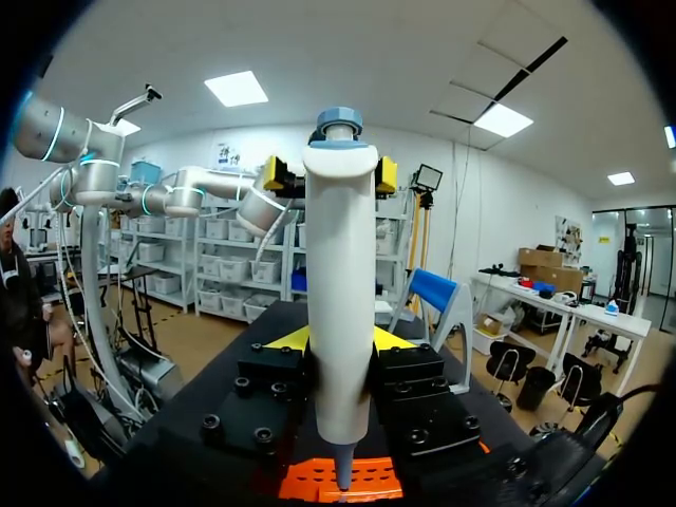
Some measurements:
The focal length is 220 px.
(1) Can you see whether the spot at (491, 338) or the spot at (484, 292) is farther from the camera?
Solution: I'd go with the spot at (484, 292).
(2) i need the depth for the spot at (286, 123)
Use meters.
Solution: About 2.69 metres.
(3) Give me the depth of the spot at (228, 342). Use meters.
Solution: Approximately 1.82 metres.
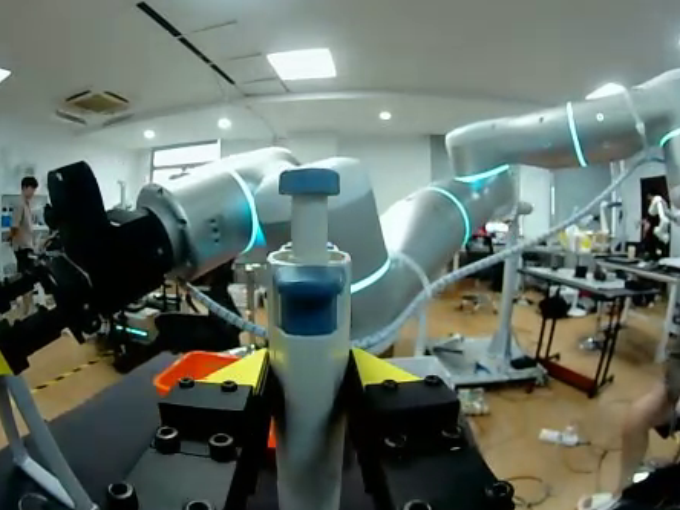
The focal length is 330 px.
(4) Can you see whether the spot at (198, 175) or the spot at (533, 101) is farther from the camera?
Solution: I'd go with the spot at (533, 101).
(5) i need the depth for the spot at (444, 330)
Use meters.
Solution: About 3.17 metres.
(6) Give me the depth of the spot at (52, 386). Use meters.
Solution: Approximately 1.35 metres.
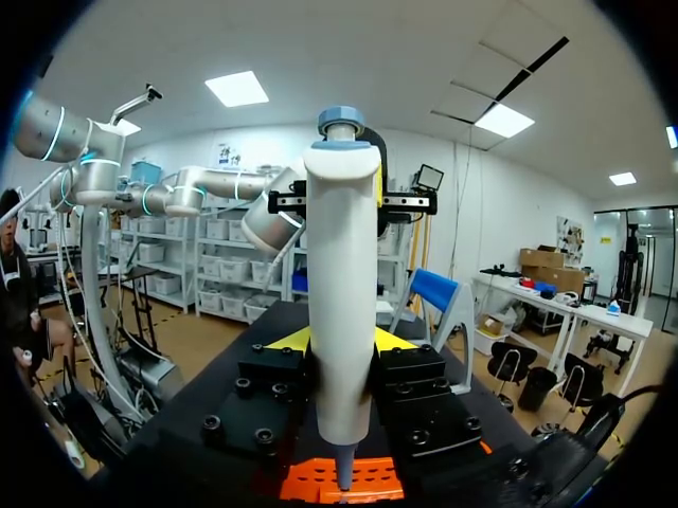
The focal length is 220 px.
(7) i need the depth for the spot at (264, 106)
Use meters.
Solution: About 2.23 metres.
(8) Give me the depth of the spot at (256, 267). Use meters.
Solution: Approximately 2.25 metres.
